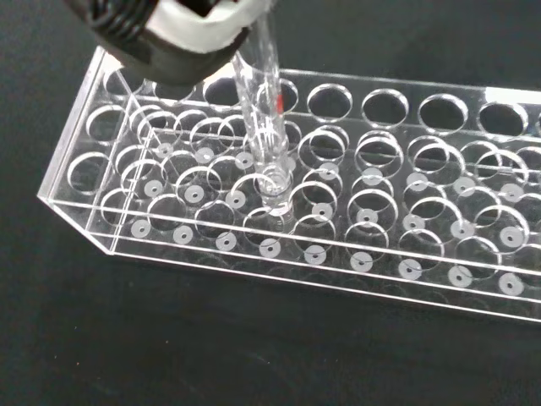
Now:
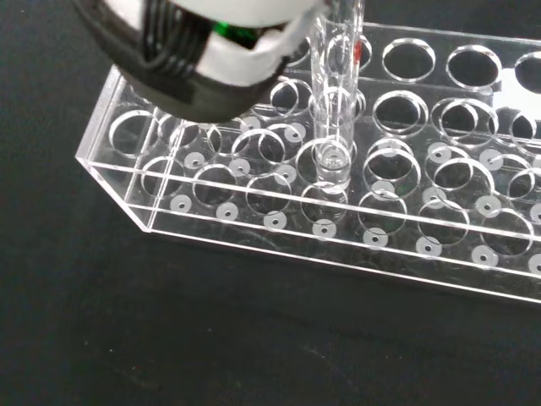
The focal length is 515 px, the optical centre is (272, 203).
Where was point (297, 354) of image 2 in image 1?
[245, 361]
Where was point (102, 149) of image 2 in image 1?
[62, 188]
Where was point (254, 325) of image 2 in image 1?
[207, 336]
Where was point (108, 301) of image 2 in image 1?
[75, 319]
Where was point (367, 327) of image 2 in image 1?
[307, 335]
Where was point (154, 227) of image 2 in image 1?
[116, 250]
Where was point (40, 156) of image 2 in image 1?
[12, 186]
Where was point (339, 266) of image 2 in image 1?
[283, 280]
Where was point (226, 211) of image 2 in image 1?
[182, 233]
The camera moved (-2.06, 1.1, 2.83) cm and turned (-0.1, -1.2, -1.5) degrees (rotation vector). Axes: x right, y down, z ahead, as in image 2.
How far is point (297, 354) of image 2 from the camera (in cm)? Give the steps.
In image 1: (245, 361)
Lens distortion: small
Corrected for the turn = (245, 361) rotated by (0.1, 1.2, 1.5) degrees = (252, 359)
Shift in x = 252 - 297 = -45 px
Pixels from centre = 252 - 272 = -20 px
Depth = (focal length × move right - pixels from centre × move ahead) / shift = (515 × (-2.06) - (-20) × 2.83) / (-45) = (-1060.9 - (-56.6)) / (-45) = -1004.3 / (-45) = 22.3 cm
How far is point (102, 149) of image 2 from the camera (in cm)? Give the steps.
In image 1: (62, 188)
Lens distortion: small
Corrected for the turn = (62, 188) rotated by (0.1, 1.2, 1.5) degrees = (75, 182)
Shift in y = 182 - 149 = 33 px
Pixels from centre = 182 - 203 = -21 px
Depth = (focal length × move down - pixels from centre × move ahead) / shift = (515 × 1.1 - (-21) × 2.83) / 33 = (566.5 - (-59.43)) / 33 = 625.93 / 33 = 19.0 cm
